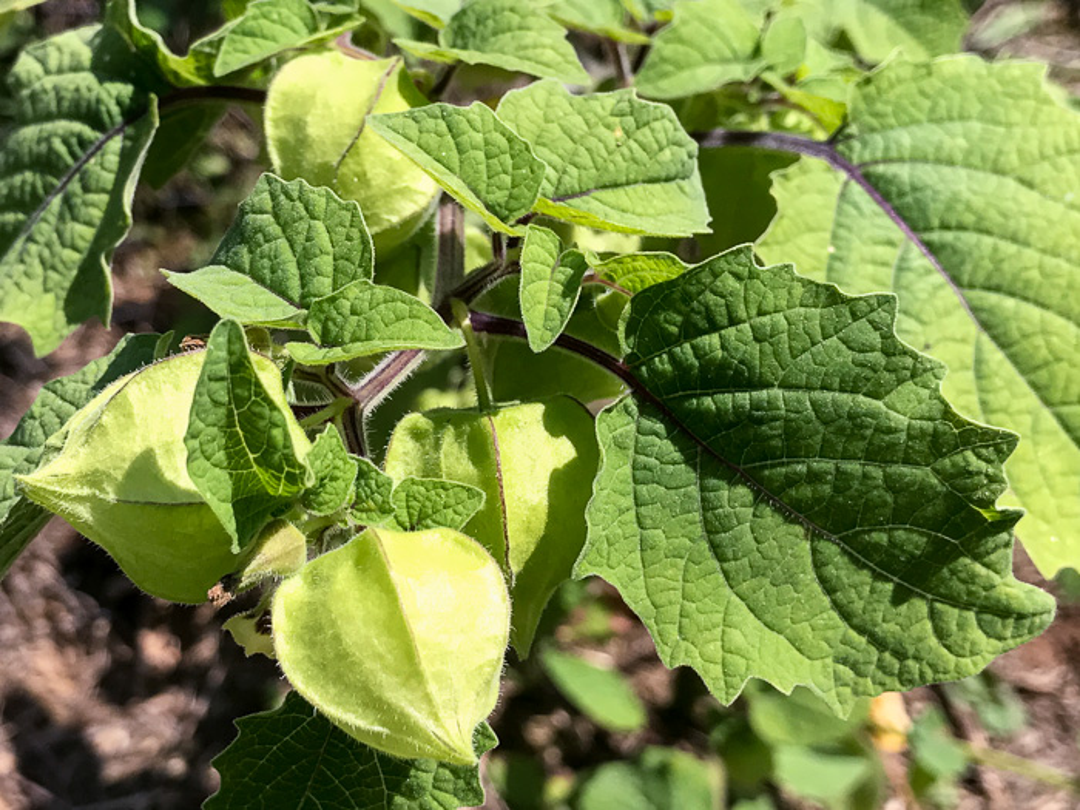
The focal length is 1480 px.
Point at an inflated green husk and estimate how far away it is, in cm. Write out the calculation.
Position in the image: (142, 479)
Endpoints: (133, 374), (158, 596)
Span in pixels = sqrt((158 - 133)^2 + (596 - 374)^2) = 223 px
Real span ≈ 2.7 cm
Depth = focal length * real span / span in pixels = 1480 * 2.7 / 223 = 17.9 cm
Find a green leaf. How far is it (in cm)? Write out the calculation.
Position in the image: (803, 492)
Endpoints: (631, 303), (969, 673)
Span in pixels = sqrt((969 - 631)^2 + (673 - 303)^2) = 501 px
Real span ≈ 6.6 cm
Depth = focal length * real span / span in pixels = 1480 * 6.6 / 501 = 19.5 cm
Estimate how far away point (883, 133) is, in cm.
24.5
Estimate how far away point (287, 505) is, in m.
0.182
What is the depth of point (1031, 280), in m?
0.232
